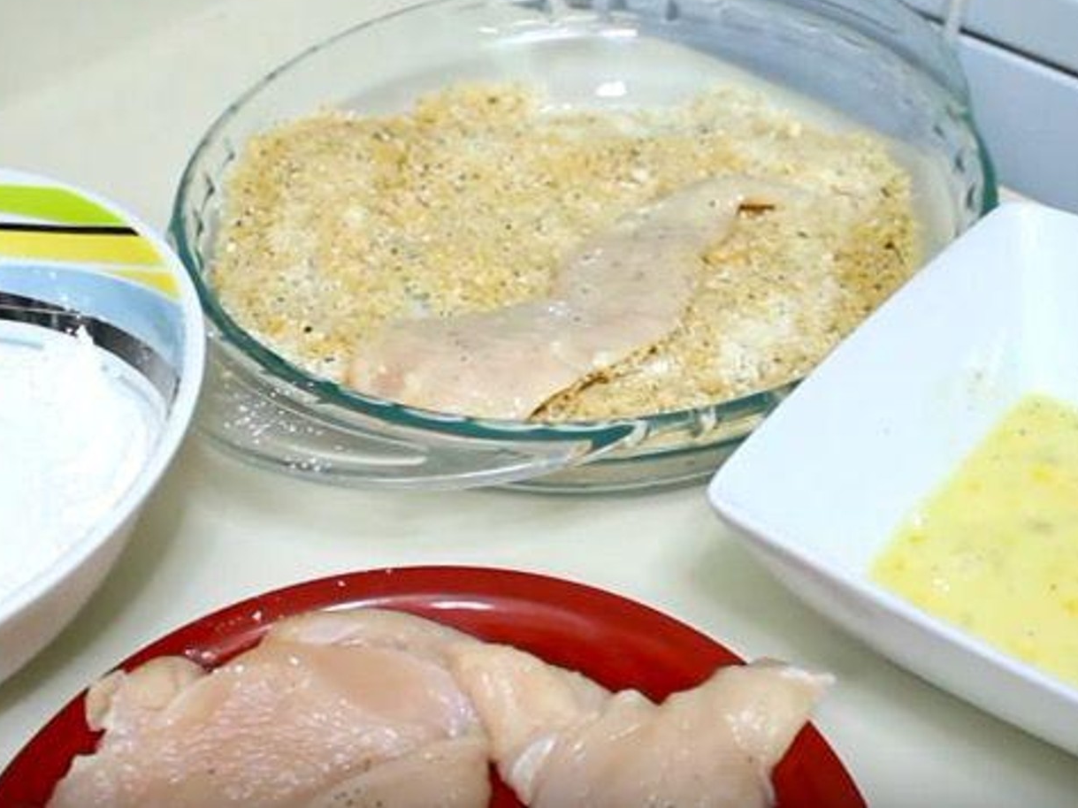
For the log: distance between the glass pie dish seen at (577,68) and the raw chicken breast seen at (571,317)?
Roughly 15.3cm.
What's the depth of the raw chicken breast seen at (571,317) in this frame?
Roughly 78.8cm.
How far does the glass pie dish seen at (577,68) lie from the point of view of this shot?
Roughly 91.7cm.
